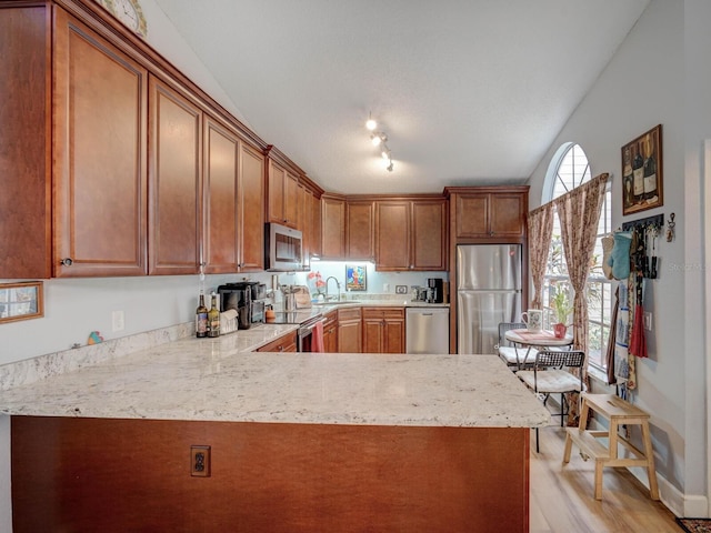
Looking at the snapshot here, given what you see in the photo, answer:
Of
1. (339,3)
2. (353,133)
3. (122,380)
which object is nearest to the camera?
(122,380)

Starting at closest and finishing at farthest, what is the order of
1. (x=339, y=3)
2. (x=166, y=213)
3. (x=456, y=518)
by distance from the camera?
(x=456, y=518) < (x=166, y=213) < (x=339, y=3)

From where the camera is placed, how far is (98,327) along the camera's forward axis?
1.88 meters

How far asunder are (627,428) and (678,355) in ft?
2.43

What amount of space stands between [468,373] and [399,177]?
145 inches

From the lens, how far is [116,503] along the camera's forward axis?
131cm

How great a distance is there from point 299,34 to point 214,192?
1.32 m

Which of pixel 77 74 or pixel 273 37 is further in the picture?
pixel 273 37

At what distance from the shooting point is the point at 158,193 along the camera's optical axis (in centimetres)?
187

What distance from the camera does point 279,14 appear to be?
2.58 meters

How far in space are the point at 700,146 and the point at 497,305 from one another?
293 centimetres

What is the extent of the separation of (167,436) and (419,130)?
3450 millimetres

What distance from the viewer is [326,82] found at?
319cm

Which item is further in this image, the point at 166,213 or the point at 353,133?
the point at 353,133

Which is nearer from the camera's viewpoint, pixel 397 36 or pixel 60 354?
pixel 60 354

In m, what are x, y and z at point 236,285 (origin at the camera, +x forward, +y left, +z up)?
(2.97, 0.92, -0.15)

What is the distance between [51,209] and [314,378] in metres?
1.12

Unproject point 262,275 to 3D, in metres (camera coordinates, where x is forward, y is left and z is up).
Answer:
(4.01, 0.97, -0.10)

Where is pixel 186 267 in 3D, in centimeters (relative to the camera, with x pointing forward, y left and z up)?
(211, 93, 0)

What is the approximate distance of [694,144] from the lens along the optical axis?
6.79ft

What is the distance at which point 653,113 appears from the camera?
235 cm

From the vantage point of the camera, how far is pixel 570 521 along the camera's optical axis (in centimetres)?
210

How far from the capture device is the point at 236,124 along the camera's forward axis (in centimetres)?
269
